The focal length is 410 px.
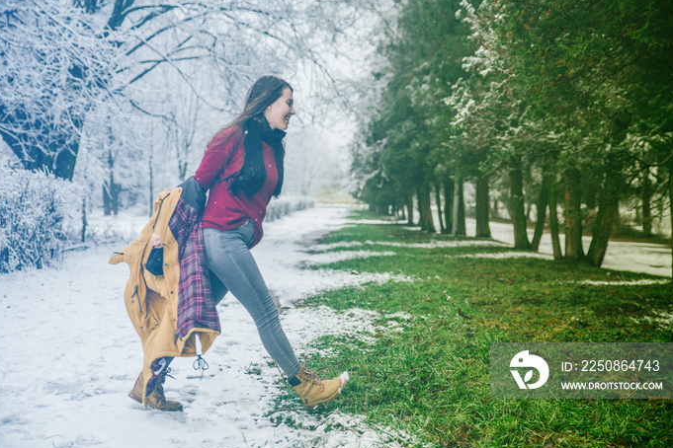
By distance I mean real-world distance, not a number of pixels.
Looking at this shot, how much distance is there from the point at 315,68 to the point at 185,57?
302 cm

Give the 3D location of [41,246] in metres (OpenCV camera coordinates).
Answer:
(-4.97, 0.37, 6.80)

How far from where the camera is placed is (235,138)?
2592 mm

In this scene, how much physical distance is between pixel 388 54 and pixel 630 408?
15.4 metres

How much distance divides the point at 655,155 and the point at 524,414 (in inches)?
221

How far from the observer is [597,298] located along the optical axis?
6329mm

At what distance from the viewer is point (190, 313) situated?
8.17 ft

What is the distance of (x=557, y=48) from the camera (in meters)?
4.49

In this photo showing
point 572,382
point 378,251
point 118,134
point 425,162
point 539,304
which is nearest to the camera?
point 572,382

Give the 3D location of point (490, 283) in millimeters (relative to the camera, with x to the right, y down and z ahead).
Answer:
(2852, 1107, 7525)

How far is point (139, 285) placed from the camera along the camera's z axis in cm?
269

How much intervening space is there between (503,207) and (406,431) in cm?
4356

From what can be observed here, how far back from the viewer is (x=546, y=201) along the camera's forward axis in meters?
12.5

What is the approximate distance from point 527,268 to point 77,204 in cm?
1013

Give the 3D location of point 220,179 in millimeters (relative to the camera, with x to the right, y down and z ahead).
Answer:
(-737, -286, 2585)

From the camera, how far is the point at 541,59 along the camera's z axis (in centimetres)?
476

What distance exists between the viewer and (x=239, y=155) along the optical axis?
2594 mm

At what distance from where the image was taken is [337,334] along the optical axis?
4542 millimetres

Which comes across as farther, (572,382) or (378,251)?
(378,251)

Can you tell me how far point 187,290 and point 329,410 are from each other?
51.1 inches

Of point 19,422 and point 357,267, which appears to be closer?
point 19,422

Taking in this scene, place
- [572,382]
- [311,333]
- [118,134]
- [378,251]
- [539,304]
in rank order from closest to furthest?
[572,382] → [311,333] → [539,304] → [118,134] → [378,251]

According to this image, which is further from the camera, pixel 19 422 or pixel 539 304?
pixel 539 304
